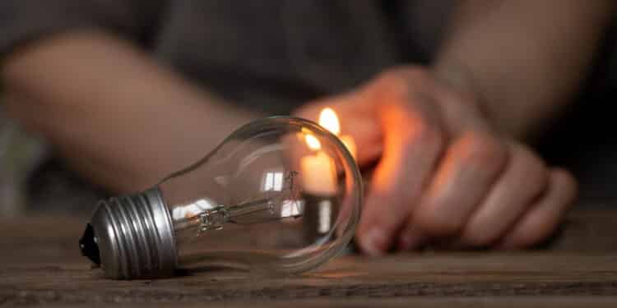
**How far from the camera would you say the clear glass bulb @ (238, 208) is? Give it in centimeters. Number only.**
40.4

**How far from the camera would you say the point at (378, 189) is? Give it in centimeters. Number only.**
50.2

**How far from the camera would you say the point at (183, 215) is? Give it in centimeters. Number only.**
39.8

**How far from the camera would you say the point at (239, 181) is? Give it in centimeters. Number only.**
40.7

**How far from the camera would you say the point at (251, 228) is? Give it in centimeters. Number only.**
40.3

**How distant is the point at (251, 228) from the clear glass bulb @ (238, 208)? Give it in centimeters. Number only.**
0.9

